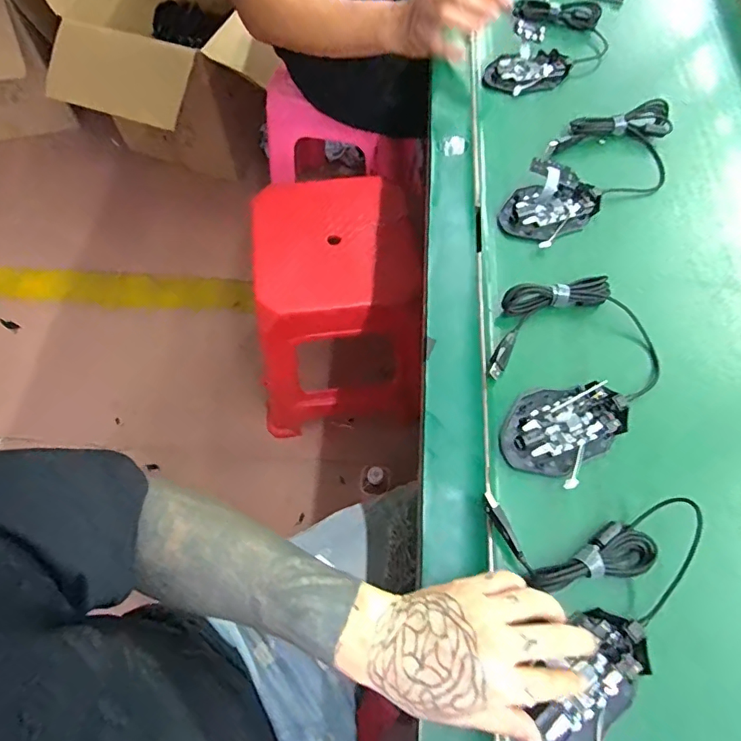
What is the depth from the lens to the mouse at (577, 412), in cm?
45.7
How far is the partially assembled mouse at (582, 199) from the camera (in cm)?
56.9
